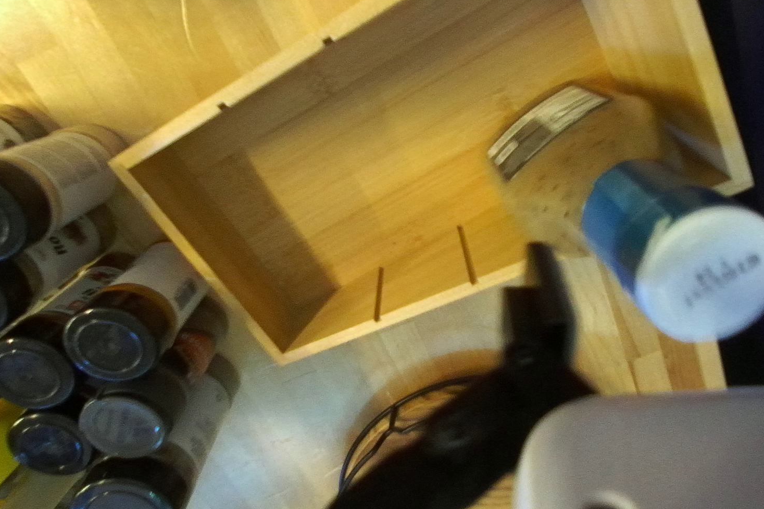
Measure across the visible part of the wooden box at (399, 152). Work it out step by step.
Physical span ≈ 27.6 cm
Edge pixels: (172, 240), (706, 34)
Span in the image = √((706 − 172)² + (240 − 34)²) = 572 px
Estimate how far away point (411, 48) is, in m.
0.32
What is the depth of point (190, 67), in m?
0.32
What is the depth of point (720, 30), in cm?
51.3
